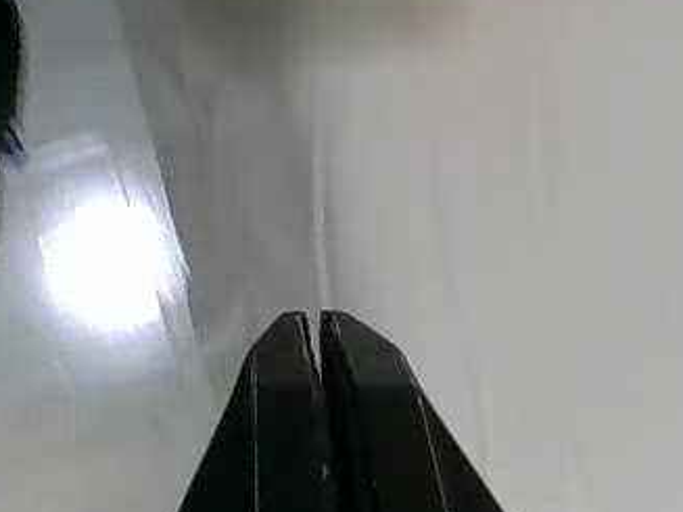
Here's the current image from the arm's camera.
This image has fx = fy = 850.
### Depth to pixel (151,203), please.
around 62.8 centimeters

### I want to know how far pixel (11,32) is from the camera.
around 55.9 centimeters

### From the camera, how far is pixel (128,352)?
around 65.3 centimeters

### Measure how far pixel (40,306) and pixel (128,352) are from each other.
around 7.7 centimeters

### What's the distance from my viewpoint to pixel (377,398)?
around 8.4 centimeters

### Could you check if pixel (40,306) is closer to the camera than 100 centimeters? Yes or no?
yes

